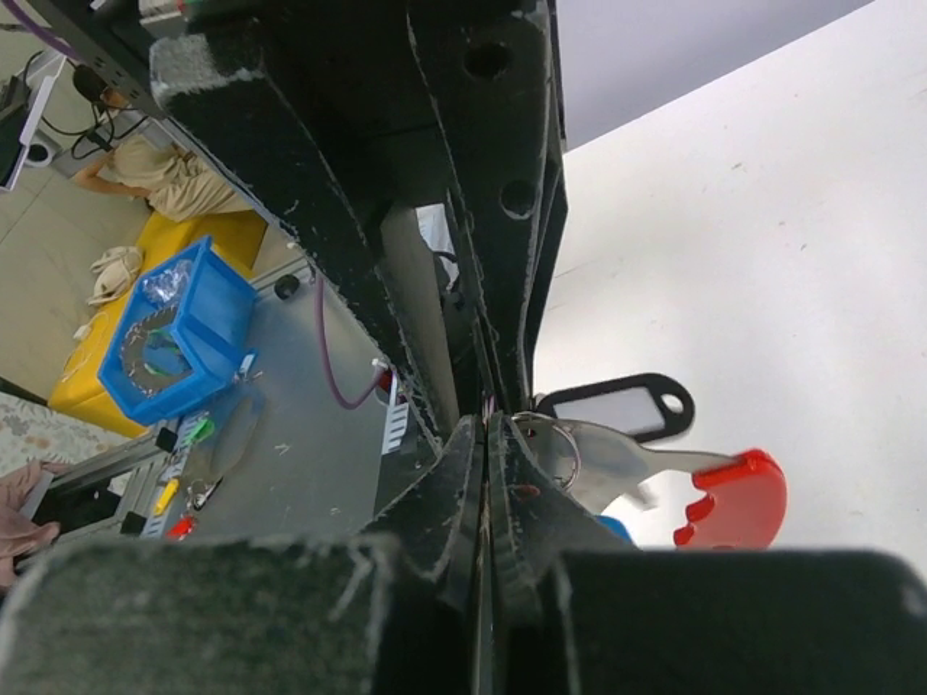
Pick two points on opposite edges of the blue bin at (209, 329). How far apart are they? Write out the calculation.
Actual size ≈ 24.0 cm
Edges: (107, 388), (248, 284)
Size in pixels = √((248 − 107)² + (388 − 284)²) = 175 px
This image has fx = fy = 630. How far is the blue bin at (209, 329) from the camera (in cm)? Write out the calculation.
Distance = focal length × actual size ÷ size in pixels = 630 × 24.0 ÷ 175 = 86.4 cm
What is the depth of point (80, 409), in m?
2.387
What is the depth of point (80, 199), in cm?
275.4
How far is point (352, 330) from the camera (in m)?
0.782
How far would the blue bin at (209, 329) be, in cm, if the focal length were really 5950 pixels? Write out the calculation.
Distance = focal length × actual size ÷ size in pixels = 5950 × 24.0 ÷ 175 = 816.0 cm
